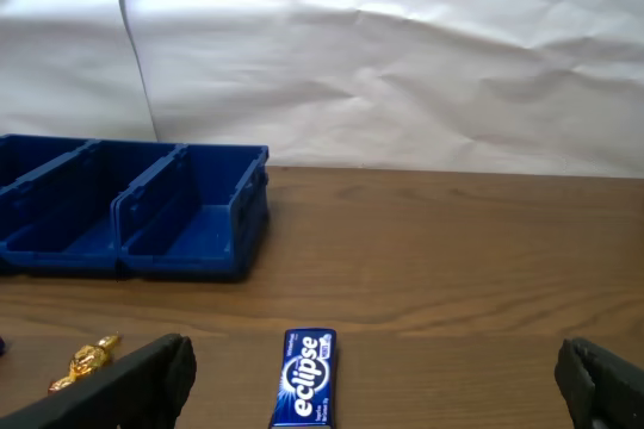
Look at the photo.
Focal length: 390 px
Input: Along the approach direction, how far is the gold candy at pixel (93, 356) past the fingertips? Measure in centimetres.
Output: 11.8 cm or so.
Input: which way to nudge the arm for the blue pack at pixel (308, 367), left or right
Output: The blue pack at pixel (308, 367)? left.
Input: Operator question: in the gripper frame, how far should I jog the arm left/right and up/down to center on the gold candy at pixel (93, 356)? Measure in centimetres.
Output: To center the gold candy at pixel (93, 356) on the tool axis, the gripper moves 20.5 cm to the left and 14.3 cm down.
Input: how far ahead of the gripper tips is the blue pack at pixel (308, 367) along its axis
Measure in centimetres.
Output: Close to 11.3 cm.
